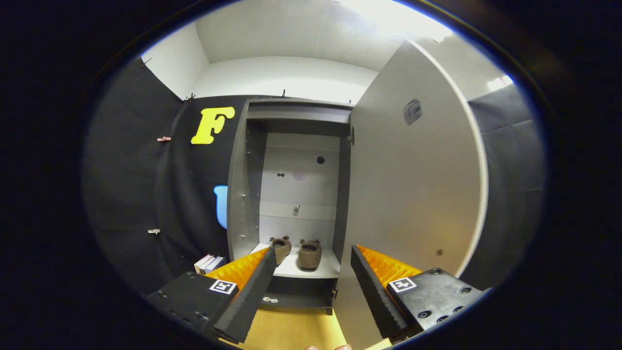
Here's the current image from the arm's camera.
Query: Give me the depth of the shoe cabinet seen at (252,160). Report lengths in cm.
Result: It's roughly 52.7 centimeters from the lens.
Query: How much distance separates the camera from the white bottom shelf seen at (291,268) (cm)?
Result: Estimated at 42.7 centimeters.
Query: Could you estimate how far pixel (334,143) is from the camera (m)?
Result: 0.704 meters or so.
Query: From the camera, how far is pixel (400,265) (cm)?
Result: Pixel (400,265) sits about 9.1 centimeters away.
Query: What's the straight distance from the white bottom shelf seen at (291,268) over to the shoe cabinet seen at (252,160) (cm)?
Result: Around 43.5 centimeters, point to point.
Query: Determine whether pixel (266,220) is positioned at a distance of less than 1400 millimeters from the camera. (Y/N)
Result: Y
